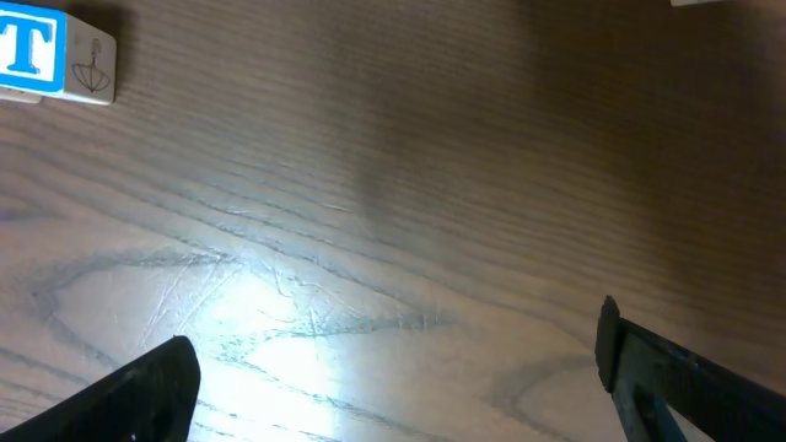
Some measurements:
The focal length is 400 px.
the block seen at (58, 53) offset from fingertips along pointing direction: 87 mm
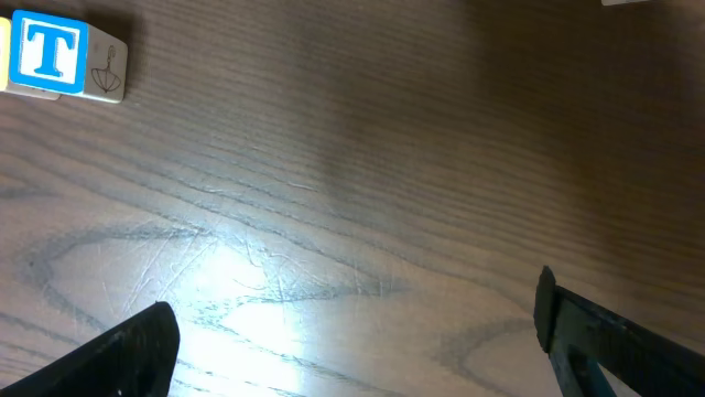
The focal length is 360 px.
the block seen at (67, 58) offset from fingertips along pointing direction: 86 mm
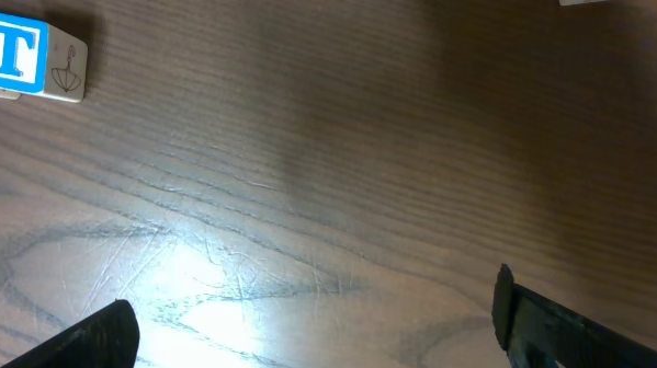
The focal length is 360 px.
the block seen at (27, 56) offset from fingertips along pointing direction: 86 mm
